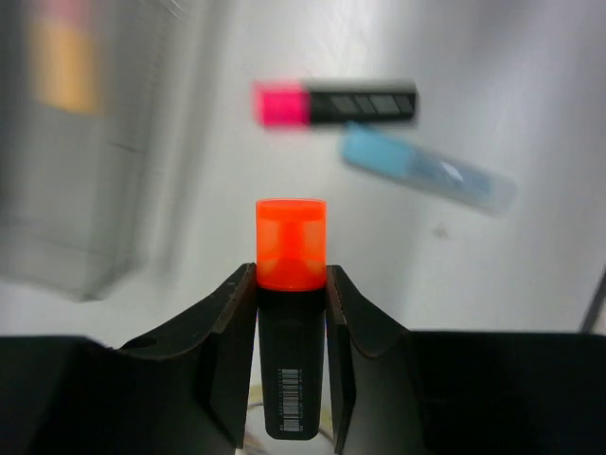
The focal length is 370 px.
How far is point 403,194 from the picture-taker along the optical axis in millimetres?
263

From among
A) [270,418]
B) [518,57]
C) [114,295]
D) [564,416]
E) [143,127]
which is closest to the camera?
[564,416]

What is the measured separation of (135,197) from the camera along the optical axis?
0.284 m

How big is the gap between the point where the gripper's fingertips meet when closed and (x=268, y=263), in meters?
0.026

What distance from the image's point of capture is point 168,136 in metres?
0.272

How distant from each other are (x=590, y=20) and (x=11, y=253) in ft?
1.493

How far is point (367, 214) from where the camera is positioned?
0.879 ft

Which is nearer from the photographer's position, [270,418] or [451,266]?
[270,418]

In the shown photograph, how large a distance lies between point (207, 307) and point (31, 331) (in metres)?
0.311

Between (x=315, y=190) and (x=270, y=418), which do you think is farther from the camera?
(x=315, y=190)

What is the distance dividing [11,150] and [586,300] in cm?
44.6

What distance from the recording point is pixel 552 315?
0.266 metres

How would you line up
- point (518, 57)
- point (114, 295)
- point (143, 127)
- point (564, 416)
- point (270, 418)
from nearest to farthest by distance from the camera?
point (564, 416)
point (270, 418)
point (518, 57)
point (143, 127)
point (114, 295)

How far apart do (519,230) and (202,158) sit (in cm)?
23.3

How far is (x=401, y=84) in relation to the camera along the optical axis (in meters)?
0.249

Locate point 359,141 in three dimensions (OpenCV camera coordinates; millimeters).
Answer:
(35, -60, 244)

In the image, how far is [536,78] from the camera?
24.0 centimetres

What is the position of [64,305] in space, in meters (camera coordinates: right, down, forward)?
(-0.203, 0.061, 0.308)

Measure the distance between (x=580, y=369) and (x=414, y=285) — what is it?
0.821 feet

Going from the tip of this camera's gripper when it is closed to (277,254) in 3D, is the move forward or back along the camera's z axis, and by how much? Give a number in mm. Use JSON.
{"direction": "back", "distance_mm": 27}

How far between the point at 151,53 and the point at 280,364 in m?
0.240

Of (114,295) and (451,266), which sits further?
(114,295)

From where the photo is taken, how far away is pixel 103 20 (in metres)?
0.261

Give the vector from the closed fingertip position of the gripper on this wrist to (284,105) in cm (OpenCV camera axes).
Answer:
(-0.8, -10.2, 10.0)

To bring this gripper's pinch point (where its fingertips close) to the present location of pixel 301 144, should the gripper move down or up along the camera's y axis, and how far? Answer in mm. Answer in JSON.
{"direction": "up", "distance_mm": 79}

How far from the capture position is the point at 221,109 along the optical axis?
0.265 metres

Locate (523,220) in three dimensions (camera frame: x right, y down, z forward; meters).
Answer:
(0.152, -0.009, 0.256)
